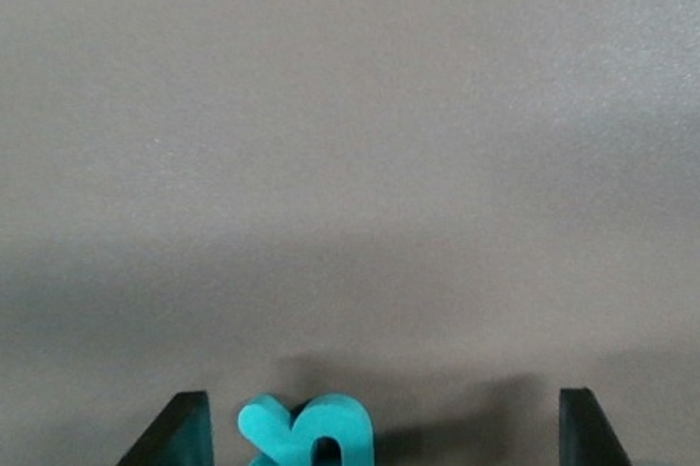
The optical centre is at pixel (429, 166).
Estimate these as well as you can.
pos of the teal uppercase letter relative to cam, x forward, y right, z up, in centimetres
16.6, -3.1, -7.2
